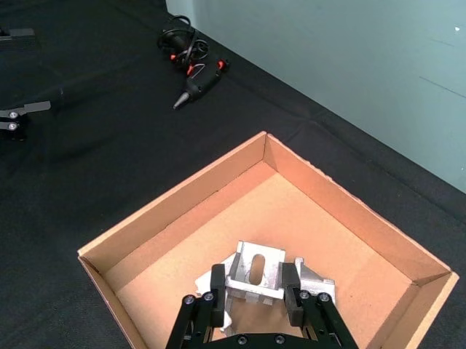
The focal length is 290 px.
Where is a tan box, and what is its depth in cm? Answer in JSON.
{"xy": [261, 195], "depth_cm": 29.2}
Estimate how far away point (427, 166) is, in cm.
60.9
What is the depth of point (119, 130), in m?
0.35
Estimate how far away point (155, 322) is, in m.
0.22
